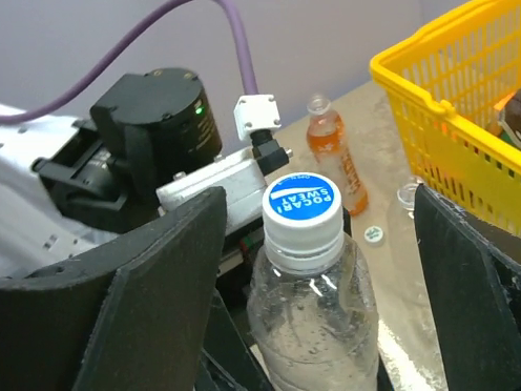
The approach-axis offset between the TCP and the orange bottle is 28.2 cm.
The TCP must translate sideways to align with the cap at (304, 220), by 0.5 cm to the left.
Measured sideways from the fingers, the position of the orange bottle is 0.7 cm to the right.
